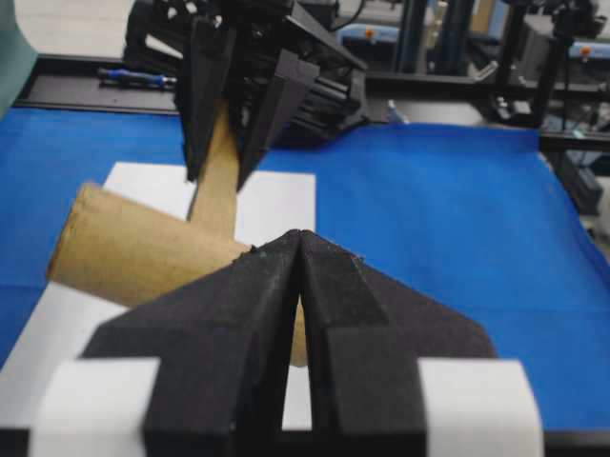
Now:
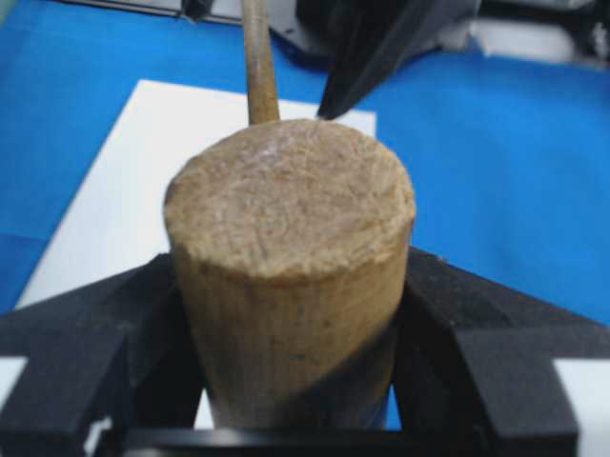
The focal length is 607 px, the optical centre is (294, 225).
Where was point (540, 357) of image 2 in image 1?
on the gripper
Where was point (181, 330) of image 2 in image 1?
on the gripper
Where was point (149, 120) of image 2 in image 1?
[126, 193]
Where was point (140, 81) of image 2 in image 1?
[116, 163]
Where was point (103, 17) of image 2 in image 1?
[81, 118]
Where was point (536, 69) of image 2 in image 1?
[448, 131]
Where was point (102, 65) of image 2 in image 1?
[83, 155]
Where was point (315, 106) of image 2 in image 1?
[265, 173]
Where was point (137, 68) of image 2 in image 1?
[113, 155]
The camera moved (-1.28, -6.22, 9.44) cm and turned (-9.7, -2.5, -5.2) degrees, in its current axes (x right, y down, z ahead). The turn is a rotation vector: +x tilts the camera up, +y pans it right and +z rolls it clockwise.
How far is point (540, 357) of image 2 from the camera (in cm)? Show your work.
In image 1: it moves with the camera, so can't triangulate
Depth ≈ 8.7 cm
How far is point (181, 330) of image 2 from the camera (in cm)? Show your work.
In image 1: it moves with the camera, so can't triangulate
Depth ≈ 12.2 cm
